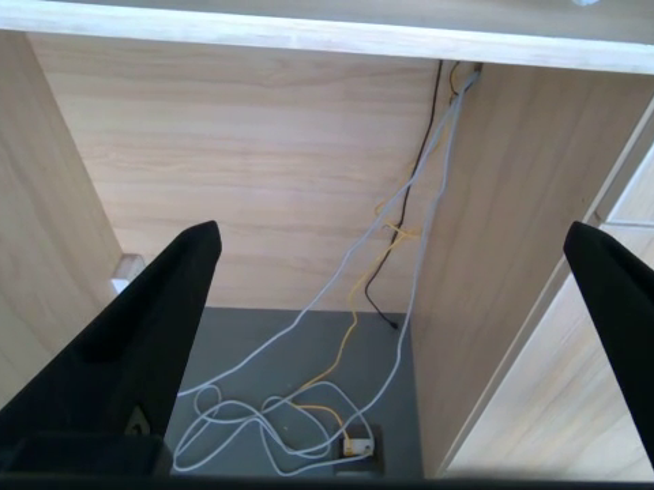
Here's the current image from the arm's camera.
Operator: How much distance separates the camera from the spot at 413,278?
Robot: 120.1 centimetres.
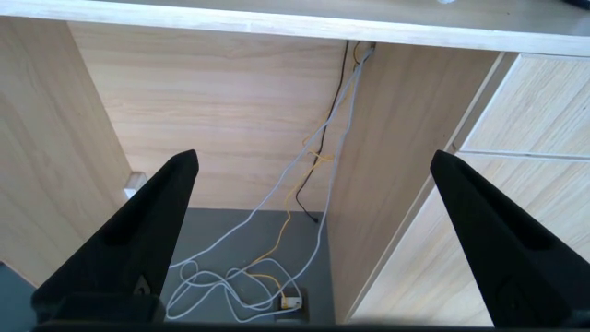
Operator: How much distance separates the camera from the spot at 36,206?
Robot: 73.1 centimetres.
